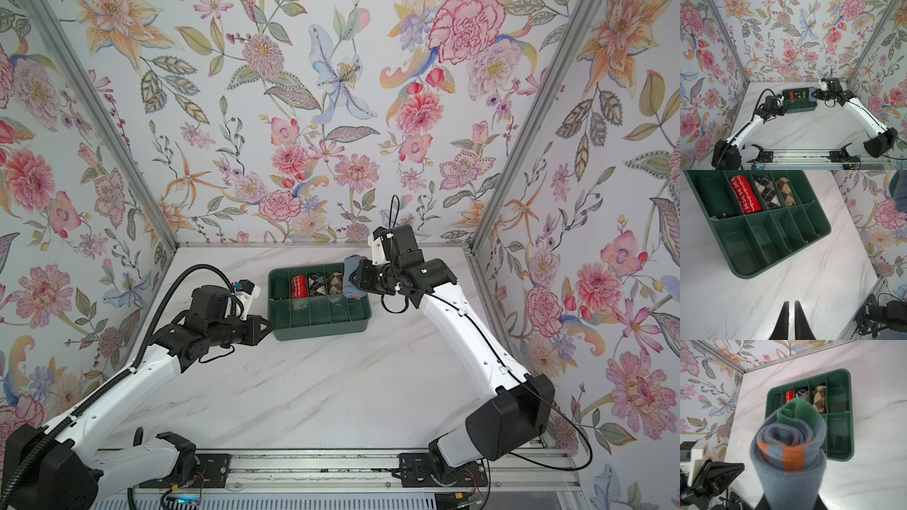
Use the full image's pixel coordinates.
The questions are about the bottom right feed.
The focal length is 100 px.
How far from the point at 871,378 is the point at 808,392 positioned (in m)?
0.20

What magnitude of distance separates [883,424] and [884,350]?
0.22 m

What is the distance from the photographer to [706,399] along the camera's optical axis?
1.859 feet

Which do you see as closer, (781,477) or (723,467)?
(781,477)

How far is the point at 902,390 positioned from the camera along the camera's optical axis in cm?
26.6

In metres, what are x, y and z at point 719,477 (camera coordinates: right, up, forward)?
(-0.193, -0.128, 0.245)

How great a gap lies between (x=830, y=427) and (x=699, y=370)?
761 mm

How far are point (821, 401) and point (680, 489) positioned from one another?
41.3 centimetres

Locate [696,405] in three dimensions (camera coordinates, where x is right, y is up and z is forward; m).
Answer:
(-0.570, 0.110, 0.532)

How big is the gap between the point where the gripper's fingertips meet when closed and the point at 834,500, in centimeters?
30.4

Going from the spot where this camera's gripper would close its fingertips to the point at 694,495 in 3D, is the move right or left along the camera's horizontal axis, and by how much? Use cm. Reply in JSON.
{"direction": "left", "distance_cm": 20.6}

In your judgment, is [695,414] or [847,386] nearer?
[847,386]

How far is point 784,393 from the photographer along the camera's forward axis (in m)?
0.40

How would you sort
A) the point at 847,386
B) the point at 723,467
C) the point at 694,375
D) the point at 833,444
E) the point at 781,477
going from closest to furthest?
the point at 781,477 → the point at 723,467 → the point at 847,386 → the point at 833,444 → the point at 694,375

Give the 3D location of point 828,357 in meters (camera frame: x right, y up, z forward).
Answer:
(0.141, 0.256, 0.380)

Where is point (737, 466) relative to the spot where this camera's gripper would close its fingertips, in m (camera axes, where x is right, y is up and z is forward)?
(-0.153, -0.062, 0.169)

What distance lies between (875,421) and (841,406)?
0.10 metres

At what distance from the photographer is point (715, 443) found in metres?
0.64

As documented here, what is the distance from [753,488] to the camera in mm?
480

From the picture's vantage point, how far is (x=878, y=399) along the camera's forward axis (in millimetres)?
287

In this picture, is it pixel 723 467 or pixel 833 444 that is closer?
pixel 723 467

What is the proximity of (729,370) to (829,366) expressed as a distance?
68.0 centimetres

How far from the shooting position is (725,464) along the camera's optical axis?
262 mm

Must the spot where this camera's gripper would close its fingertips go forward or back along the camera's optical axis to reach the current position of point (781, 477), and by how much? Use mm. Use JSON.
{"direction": "back", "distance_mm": 42}

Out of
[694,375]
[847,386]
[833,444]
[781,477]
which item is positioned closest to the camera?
[781,477]

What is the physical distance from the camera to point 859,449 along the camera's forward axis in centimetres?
29.6

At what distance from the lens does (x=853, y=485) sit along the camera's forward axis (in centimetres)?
29.2
